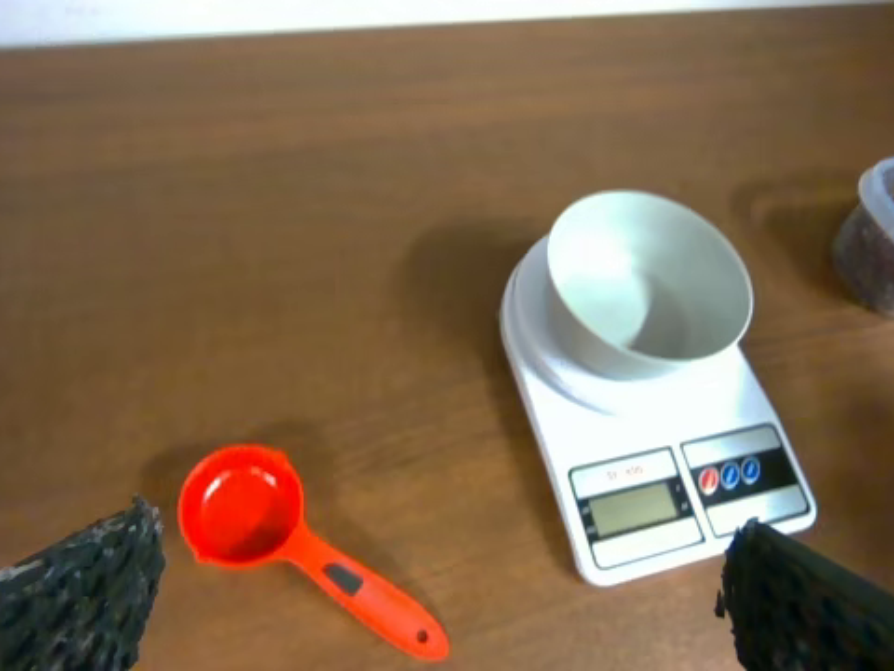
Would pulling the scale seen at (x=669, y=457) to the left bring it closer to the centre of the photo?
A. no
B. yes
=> B. yes
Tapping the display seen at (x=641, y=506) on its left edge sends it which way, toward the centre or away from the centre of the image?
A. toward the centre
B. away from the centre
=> B. away from the centre
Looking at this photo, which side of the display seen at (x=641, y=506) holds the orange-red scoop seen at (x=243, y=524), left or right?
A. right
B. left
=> B. left
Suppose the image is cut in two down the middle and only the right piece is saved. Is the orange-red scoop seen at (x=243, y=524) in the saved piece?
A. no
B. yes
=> A. no
